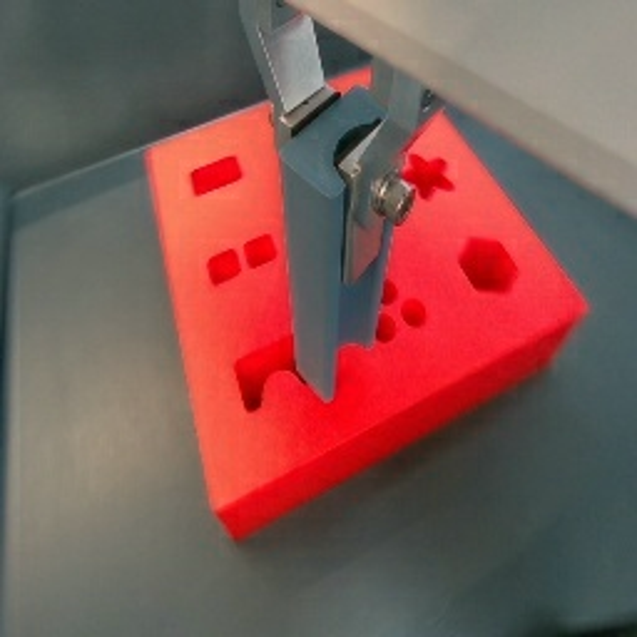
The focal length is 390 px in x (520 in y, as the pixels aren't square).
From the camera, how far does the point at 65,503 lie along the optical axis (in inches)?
9.19

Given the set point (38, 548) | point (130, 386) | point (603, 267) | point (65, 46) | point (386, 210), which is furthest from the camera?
point (65, 46)

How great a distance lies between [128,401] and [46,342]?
0.268 feet

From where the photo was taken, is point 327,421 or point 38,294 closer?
point 327,421

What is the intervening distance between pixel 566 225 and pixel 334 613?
288mm

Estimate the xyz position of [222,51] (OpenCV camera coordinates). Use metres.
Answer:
(-0.085, -0.192, 0.369)

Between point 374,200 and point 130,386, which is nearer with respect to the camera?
point 374,200

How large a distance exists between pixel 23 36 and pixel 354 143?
0.325 m

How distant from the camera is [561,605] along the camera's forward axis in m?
0.202

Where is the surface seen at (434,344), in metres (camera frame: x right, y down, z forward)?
(0.069, 0.011, 0.217)

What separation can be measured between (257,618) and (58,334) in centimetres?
21.2

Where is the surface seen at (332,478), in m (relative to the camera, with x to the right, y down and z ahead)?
(0.012, 0.070, 0.224)

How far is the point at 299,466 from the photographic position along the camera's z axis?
0.629 ft

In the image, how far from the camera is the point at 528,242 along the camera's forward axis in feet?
0.809

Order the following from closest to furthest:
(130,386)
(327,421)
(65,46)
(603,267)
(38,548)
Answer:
(327,421)
(38,548)
(130,386)
(603,267)
(65,46)

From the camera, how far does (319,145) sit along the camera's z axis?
0.404 feet

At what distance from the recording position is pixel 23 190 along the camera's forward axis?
0.361 m

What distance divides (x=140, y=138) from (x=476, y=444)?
358 mm

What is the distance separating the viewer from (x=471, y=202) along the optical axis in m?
0.264

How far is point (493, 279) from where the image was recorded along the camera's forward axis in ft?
0.853

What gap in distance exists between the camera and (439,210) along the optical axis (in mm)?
262

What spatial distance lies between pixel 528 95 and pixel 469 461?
0.678 ft

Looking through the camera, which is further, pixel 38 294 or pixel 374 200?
pixel 38 294
